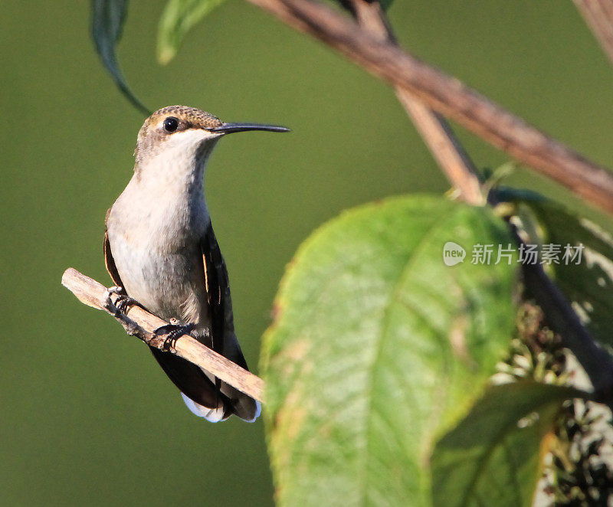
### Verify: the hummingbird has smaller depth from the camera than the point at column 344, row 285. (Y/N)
N

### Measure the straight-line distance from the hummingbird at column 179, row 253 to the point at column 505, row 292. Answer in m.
0.157 meters

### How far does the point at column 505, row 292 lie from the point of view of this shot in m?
0.129 meters

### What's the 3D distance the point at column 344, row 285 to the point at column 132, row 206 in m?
0.148 meters

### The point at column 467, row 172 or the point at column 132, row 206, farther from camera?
the point at column 132, row 206

